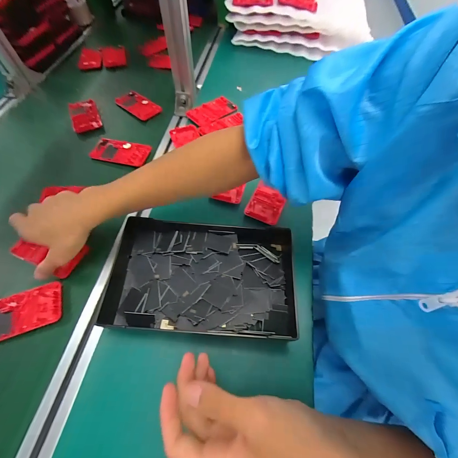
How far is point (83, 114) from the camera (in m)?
0.568
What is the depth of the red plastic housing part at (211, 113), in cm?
58.7
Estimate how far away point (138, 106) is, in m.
0.594
